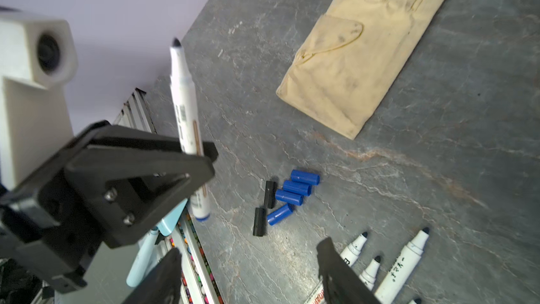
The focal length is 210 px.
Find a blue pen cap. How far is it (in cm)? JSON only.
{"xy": [301, 177], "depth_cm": 26.8}
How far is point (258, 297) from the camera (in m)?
0.273
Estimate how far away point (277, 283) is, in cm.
26.5
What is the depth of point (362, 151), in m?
0.248
